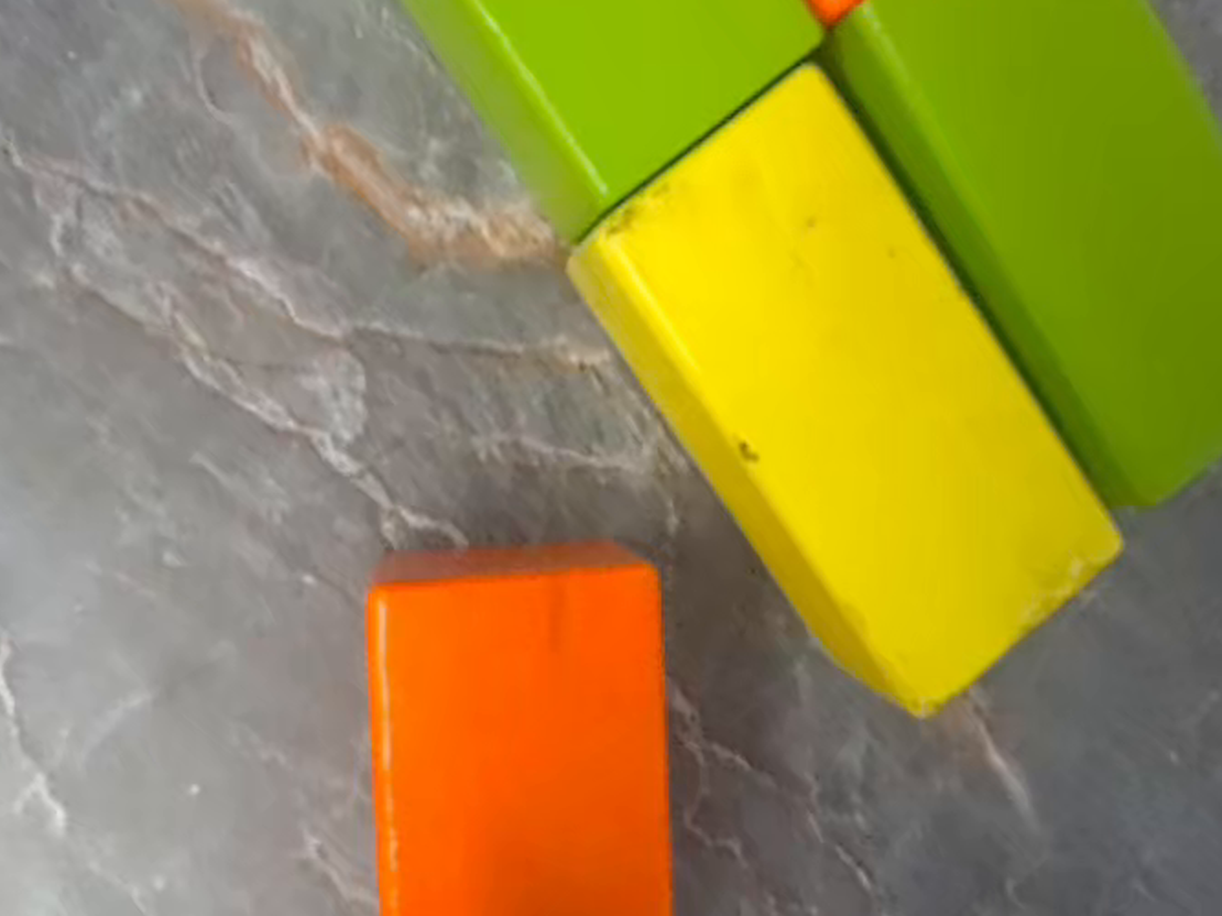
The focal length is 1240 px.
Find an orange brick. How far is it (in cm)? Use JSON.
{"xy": [523, 885], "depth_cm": 12.4}
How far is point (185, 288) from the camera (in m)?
0.15
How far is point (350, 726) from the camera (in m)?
0.15
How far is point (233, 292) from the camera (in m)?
0.15
